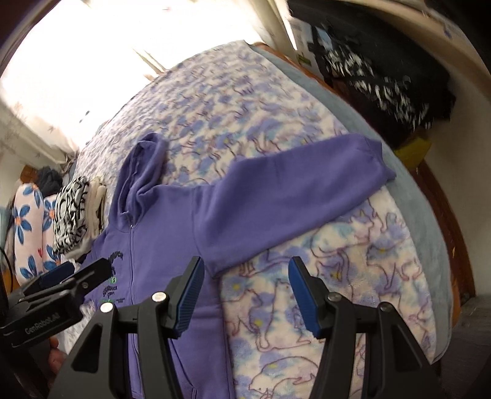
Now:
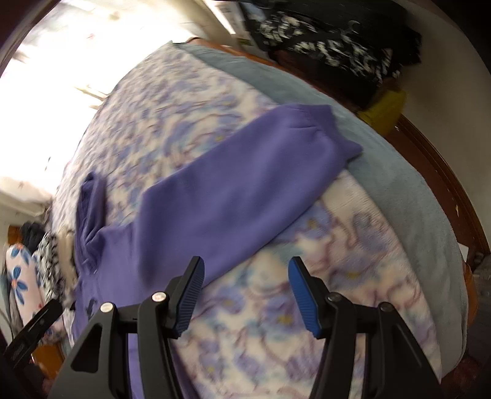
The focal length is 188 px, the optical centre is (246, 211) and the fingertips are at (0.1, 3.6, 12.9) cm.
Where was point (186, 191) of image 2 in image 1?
[273, 171]
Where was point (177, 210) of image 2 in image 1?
[263, 183]
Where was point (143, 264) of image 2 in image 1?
[214, 220]
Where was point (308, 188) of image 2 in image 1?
[363, 190]
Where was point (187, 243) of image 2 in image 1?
[264, 211]
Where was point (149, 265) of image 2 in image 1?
[219, 222]
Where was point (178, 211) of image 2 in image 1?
[263, 184]
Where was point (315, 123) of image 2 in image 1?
[372, 151]
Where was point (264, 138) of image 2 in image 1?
[339, 151]
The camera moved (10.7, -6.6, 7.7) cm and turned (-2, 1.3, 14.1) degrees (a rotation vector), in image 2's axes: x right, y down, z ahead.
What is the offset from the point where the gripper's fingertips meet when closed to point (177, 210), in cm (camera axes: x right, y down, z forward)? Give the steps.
In image 1: (263, 183)
Lens distortion: small
With the camera's turn undone = (263, 183) rotated by (2, -1.3, -14.1) degrees = (251, 174)
Parallax in x = 251 - 177 = 74 px
Pixels from centre = 251 - 246 = 5 px
Depth = (focal length × move right - pixels from centre × move ahead) / parallax = (188 × 10.7 - 5 × 7.7) / 74 = (2011.6 - 38.5) / 74 = 1973.1 / 74 = 26.7 cm
Right of the camera ≈ -10.2 cm
Down from the camera ≈ -0.1 cm
Offset = (right, down, depth) - fingertips = (-10.2, -0.1, 26.7) - (0.1, 3.6, 12.9) = (-10.3, -3.7, 13.8) cm
Would closing now pinch that exact spot? no
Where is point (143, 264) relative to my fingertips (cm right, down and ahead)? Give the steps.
In image 1: (214, 220)
Lens distortion: too large to triangulate
Depth ≈ 26.6 cm
Right of the camera ≈ -16.8 cm
Down from the camera ≈ 8.6 cm
Offset = (right, down, depth) - fingertips = (-16.8, 8.6, 26.6) - (0.1, 3.6, 12.9) = (-16.9, 5.0, 13.7) cm
Would closing now pinch that exact spot? no
